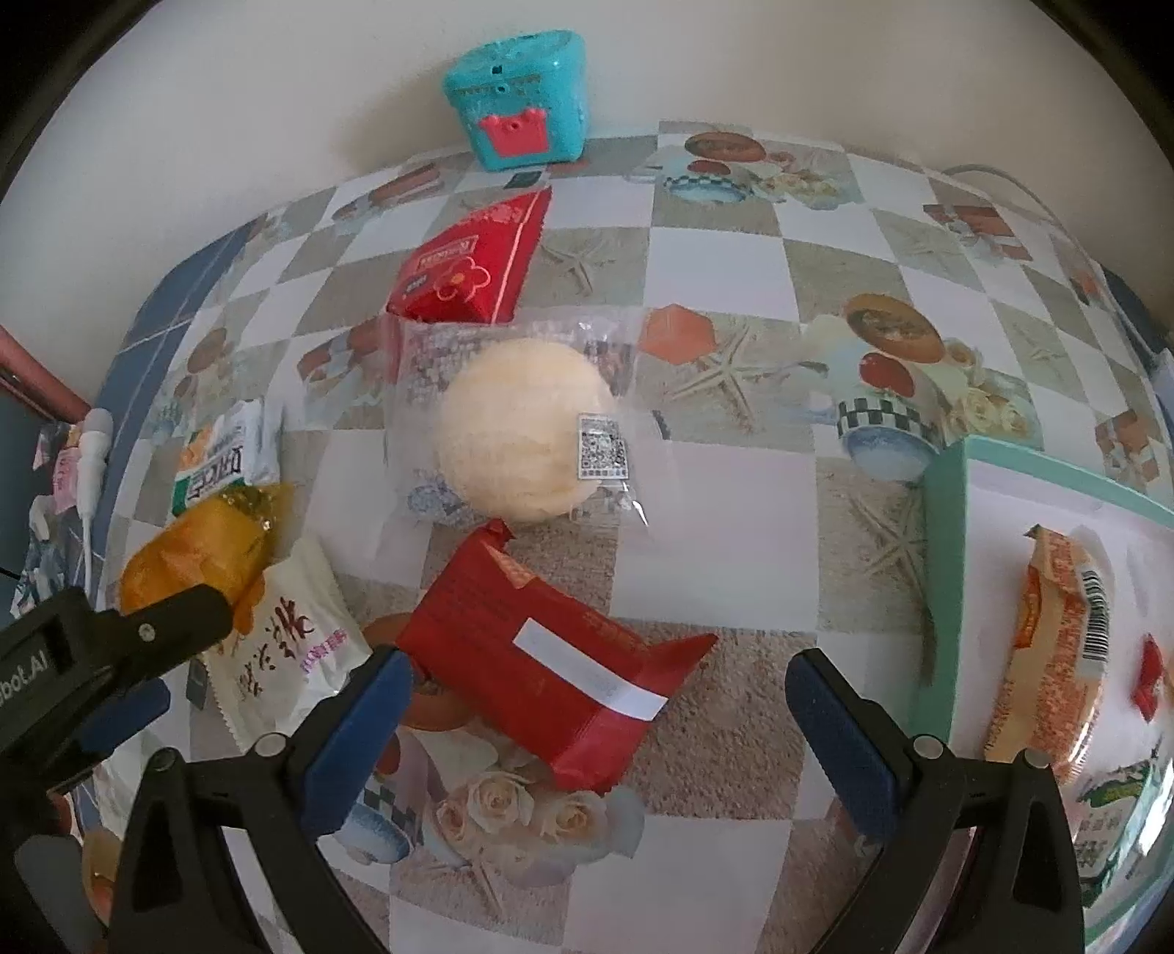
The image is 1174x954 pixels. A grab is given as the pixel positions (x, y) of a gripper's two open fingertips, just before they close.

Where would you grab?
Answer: [[389, 484], [634, 405]]

